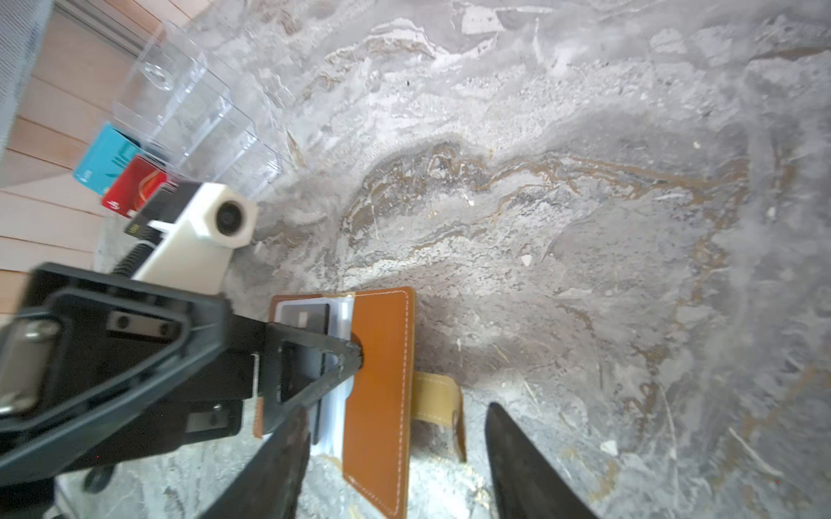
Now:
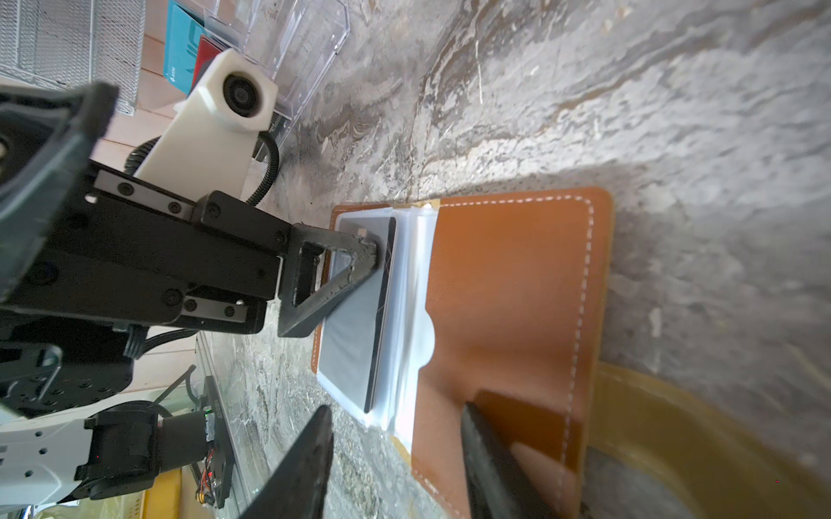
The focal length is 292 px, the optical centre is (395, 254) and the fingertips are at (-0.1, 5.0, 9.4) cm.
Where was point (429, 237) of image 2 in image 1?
[349, 314]
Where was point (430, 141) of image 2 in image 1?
[349, 255]
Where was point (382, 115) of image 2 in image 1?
[312, 234]
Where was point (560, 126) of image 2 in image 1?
[415, 257]
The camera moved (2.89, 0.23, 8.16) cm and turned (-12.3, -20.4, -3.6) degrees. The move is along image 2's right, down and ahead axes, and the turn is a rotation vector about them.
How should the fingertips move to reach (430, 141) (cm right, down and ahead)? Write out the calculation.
Match in image 1: (349, 255)
Lens distortion: small, but non-square pixels can throw off triangulation
Depth by eye ≈ 13.5 cm
Right of the camera ≈ 1.6 cm
Down from the camera ≈ -4.9 cm
Offset = (right, down, depth) - fingertips = (1.6, -4.9, 13.5) - (-0.1, 5.0, 9.4) = (1.7, -9.9, 4.1) cm
Would the fingertips close on that exact spot? no
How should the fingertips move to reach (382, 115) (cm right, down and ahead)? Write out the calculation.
Match in image 1: (312, 234)
Lens distortion: small, but non-square pixels can throw off triangulation
Depth by eye ≈ 16.6 cm
Right of the camera ≈ -0.7 cm
Down from the camera ≈ -7.5 cm
Offset = (right, down, depth) - fingertips = (-0.7, -7.5, 16.6) - (-0.1, 5.0, 9.4) = (-0.6, -12.5, 7.2) cm
Would the fingertips close on that exact spot? no
